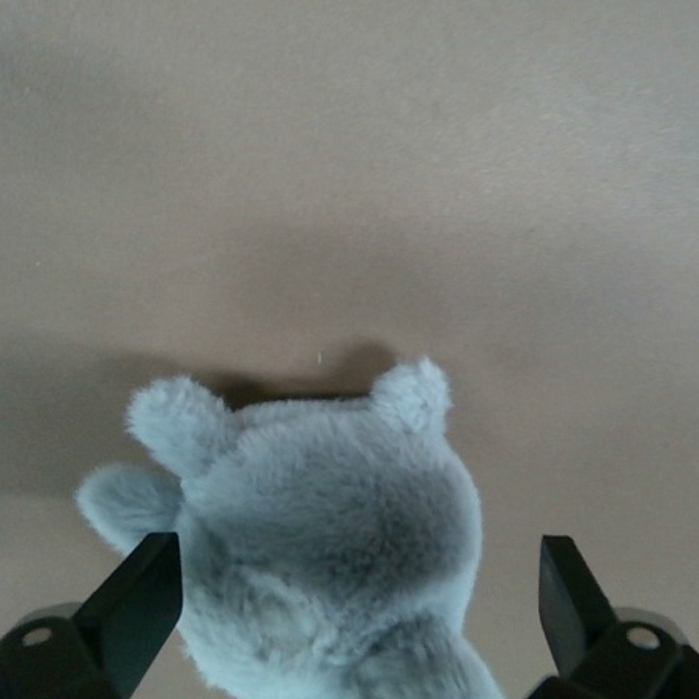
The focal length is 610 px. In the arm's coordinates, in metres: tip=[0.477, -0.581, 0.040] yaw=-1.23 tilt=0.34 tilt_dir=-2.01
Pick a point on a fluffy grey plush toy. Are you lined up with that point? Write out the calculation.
Fluffy grey plush toy: at (332, 521)
Where the gripper would land: (360, 569)
Error right in the picture ~ -0.008 m
Error up in the picture ~ 0.023 m
Picture right, in the arm's axes = (cos(yaw), sin(yaw)) = (cos(-1.23), sin(-1.23)) = (0.334, -0.942)
Picture up, in the arm's axes = (-sin(yaw), cos(yaw)) = (0.942, 0.334)
Move = error right * picture right + error up * picture up = -0.008 * (0.334, -0.942) + 0.023 * (0.942, 0.334) = (0.019, 0.015) m
Goal = tip + move = (0.477, -0.581) + (0.019, 0.015) = (0.496, -0.566) m
Length of the move = sqrt(0.019**2 + 0.015**2) = 0.024 m
Lined up (within 0.02 m)? 0.024 >= 0.02, so no
